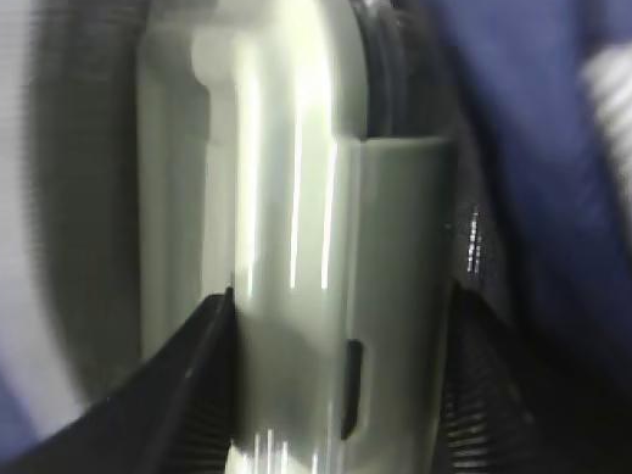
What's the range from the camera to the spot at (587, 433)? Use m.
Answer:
The camera is 0.071 metres from the spot at (587, 433).
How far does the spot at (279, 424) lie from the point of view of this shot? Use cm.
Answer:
Estimated at 10.6 centimetres.
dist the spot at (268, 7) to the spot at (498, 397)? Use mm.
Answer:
I'd say 68 millimetres.
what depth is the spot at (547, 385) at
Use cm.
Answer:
That's 8.2 centimetres.
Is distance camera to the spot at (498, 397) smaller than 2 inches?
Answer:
nope
